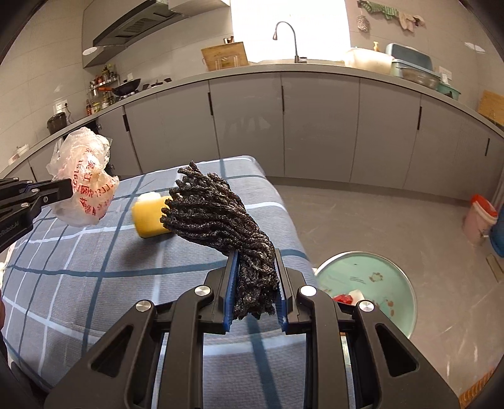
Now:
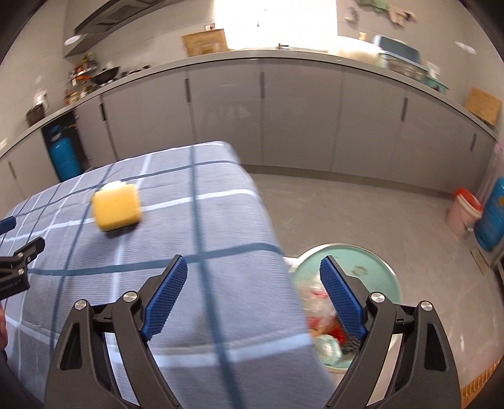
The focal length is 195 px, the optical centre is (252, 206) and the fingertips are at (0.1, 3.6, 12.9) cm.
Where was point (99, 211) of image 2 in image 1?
[139, 219]
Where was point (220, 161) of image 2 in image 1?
[249, 176]
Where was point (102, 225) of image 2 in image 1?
[143, 232]
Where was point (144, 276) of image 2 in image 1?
[186, 278]
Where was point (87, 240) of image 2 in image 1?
[124, 246]
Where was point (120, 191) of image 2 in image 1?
[159, 201]
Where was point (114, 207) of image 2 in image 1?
[154, 216]
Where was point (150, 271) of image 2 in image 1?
[191, 273]
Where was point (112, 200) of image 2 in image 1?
[152, 210]
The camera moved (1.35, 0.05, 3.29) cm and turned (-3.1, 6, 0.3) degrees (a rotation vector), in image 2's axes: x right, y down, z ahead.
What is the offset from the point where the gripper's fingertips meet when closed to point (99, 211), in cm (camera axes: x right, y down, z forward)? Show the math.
In image 1: (139, 219)
Lens distortion: too large to triangulate
Depth by eye ~ 19.6 cm
Right of the camera ~ -20.0 cm
Down from the camera ~ 0.6 cm
Offset = (right, down, depth) - fingertips = (-20.0, 0.6, 19.6) - (0.1, 3.6, 12.9) = (-20.1, -3.0, 6.7) cm
Would closing now pinch that exact spot? no
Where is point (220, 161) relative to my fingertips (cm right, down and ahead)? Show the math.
In image 1: (249, 176)
Lens distortion: small
With the camera's turn undone = (249, 176) rotated by (3.1, -6, -0.3) degrees = (228, 165)
Shift in x = 228 - 220 = 8 px, too small to triangulate
Depth by eye ~ 36.1 cm
Right of the camera ~ -6.2 cm
Down from the camera ~ -8.6 cm
Offset = (right, down, depth) - fingertips = (-6.2, -8.6, 36.1) - (0.1, 3.6, 12.9) = (-6.3, -12.2, 23.2) cm
Would closing now pinch that exact spot? no
